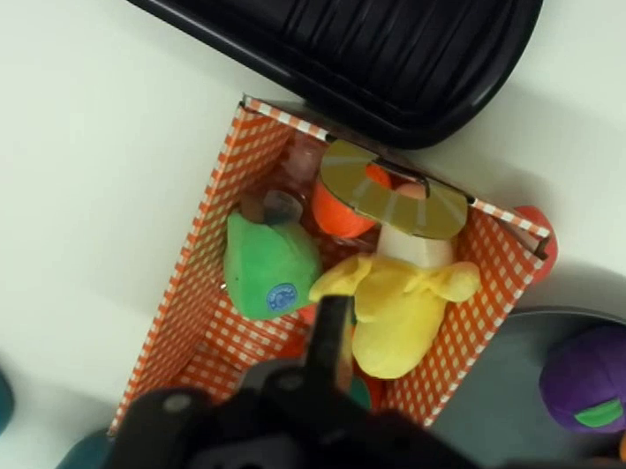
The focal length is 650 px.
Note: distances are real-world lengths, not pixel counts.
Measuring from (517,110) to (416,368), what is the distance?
181 mm

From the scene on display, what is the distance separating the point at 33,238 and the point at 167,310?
181 mm

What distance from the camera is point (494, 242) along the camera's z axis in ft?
1.232

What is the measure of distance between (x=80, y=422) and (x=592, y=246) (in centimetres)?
45.3

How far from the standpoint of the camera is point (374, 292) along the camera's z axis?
1.249ft

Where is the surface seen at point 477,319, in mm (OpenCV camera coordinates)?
(96, 50, 371)

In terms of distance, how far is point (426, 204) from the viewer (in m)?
0.316

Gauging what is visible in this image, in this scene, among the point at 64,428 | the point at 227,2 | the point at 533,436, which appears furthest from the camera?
the point at 64,428

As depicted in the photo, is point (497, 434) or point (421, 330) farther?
point (497, 434)

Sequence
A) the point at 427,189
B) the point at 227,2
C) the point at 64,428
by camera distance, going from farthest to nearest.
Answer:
1. the point at 64,428
2. the point at 227,2
3. the point at 427,189

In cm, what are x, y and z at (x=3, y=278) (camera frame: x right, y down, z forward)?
(-23.9, 3.4, 54.3)

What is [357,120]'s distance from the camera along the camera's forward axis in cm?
39.7

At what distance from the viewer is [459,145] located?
41.8 cm

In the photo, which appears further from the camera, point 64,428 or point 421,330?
point 64,428

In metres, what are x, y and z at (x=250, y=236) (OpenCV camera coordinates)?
(-0.035, 0.001, 0.383)

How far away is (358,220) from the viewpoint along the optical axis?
1.295 ft

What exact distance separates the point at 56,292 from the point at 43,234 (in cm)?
5.0

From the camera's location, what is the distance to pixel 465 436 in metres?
0.516

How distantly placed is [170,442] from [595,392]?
14.38 inches

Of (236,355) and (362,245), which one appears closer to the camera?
(362,245)

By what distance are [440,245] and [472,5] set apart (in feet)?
0.476

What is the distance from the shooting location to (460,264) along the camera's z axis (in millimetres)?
374

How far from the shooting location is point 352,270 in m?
0.416
